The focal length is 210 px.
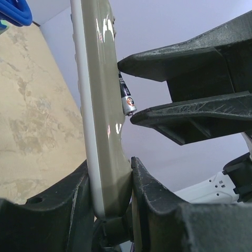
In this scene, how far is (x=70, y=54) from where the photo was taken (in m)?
0.83

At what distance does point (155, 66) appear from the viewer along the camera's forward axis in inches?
5.25

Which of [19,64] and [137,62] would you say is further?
[19,64]

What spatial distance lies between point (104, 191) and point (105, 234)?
46.8 centimetres

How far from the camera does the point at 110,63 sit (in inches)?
4.37

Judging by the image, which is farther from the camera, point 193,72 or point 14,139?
point 14,139

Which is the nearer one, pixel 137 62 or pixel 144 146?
pixel 137 62

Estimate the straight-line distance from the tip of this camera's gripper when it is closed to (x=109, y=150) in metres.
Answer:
0.05

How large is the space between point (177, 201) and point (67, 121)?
0.61 metres

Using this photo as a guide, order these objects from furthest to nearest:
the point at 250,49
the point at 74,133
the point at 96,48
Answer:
1. the point at 74,133
2. the point at 250,49
3. the point at 96,48

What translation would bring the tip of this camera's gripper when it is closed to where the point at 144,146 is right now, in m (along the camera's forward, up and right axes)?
(0.638, -0.054, 0.078)

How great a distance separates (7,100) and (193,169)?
63.3cm

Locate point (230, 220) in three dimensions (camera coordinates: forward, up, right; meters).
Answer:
(0.032, -0.015, 0.016)

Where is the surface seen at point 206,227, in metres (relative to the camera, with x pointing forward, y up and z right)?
(0.031, -0.015, 0.012)

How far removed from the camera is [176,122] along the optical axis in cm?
13.5

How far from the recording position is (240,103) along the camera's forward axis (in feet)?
0.41

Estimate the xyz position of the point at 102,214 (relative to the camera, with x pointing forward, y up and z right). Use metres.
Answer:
(0.100, -0.044, -0.012)

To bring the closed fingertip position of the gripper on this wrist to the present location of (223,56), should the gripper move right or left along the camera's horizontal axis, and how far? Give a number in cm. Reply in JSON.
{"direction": "right", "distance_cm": 7.7}

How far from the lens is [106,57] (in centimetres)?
10.8

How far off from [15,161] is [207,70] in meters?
0.36

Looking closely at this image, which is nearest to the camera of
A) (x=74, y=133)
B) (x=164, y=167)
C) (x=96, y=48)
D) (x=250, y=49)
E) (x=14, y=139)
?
(x=96, y=48)

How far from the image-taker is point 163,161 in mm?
774

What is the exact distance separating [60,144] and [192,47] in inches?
18.96

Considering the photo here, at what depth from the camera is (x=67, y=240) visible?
0.212ft

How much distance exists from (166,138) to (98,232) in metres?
0.41

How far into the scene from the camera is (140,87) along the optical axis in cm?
78.3

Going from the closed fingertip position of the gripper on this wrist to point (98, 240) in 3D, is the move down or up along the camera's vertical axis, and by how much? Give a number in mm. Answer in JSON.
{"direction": "down", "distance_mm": 245}
